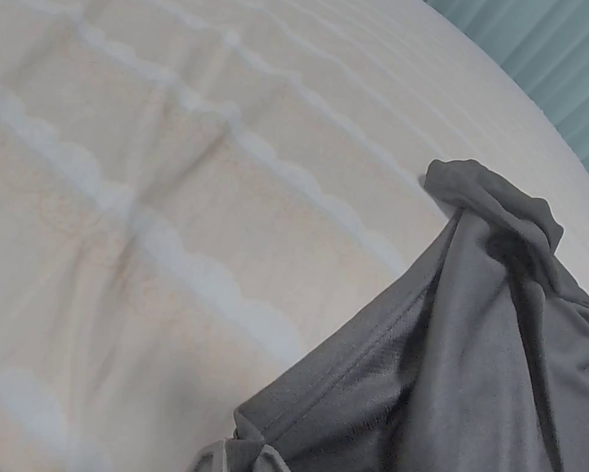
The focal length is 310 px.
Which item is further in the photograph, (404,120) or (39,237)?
(404,120)

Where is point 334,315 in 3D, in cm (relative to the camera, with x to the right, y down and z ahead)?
(1.7, 3.3, 12.9)

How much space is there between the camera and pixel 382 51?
1.120 ft

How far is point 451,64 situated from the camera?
0.499 m

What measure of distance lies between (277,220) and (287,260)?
0.020 m

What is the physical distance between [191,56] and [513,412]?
0.286 metres

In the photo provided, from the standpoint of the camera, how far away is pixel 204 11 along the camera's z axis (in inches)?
8.75

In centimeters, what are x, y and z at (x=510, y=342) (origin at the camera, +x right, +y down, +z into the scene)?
(13.6, 5.9, 17.1)

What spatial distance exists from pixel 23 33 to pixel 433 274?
0.912 ft

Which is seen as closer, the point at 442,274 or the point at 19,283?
the point at 19,283

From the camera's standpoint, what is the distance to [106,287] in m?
0.094

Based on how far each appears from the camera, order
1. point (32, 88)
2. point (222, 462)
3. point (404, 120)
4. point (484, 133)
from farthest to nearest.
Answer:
point (484, 133)
point (404, 120)
point (32, 88)
point (222, 462)

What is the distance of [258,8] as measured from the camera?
0.266 meters

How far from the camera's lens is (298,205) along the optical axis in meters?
0.152

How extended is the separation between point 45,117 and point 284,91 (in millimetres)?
141

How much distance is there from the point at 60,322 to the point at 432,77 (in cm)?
45.4

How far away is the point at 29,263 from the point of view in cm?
8.5

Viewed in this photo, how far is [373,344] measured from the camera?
12.1cm

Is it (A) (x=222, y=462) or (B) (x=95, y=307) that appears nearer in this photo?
(A) (x=222, y=462)

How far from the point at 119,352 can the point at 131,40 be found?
0.188 m

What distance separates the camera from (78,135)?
0.119 m

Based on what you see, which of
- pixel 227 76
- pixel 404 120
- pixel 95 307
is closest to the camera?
pixel 95 307

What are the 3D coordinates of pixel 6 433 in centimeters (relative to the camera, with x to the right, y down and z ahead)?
(-9.0, 6.0, 6.0)
